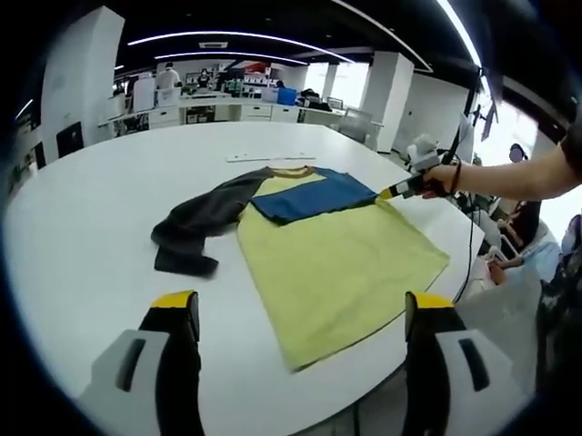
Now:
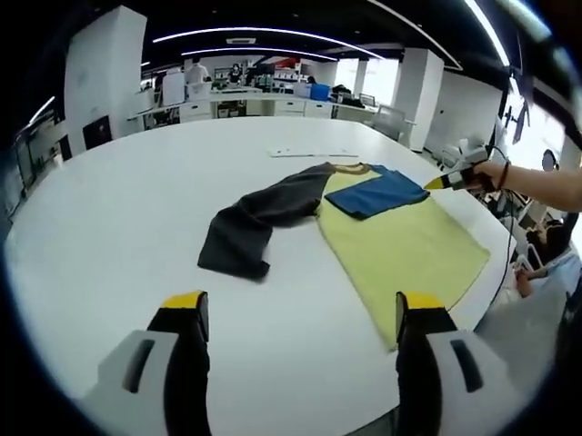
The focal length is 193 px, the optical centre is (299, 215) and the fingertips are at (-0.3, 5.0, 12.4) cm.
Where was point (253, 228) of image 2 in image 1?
[186, 236]
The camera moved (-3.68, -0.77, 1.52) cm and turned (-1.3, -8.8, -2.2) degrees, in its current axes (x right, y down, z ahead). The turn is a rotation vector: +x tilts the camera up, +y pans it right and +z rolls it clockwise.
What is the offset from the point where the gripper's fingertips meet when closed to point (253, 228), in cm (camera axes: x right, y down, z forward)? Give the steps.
Same point in image 1: (186, 236)
Lens distortion: too large to triangulate
Depth by eye: about 27.4 cm
Right of the camera: about -6.7 cm
Down from the camera: about 1.9 cm
From the fingertips = (right, down, depth) - fingertips = (-6.7, 1.9, 27.4) - (-0.3, 5.0, 12.4) = (-6.4, -3.1, 15.0) cm
Is that point where the fingertips would close? no
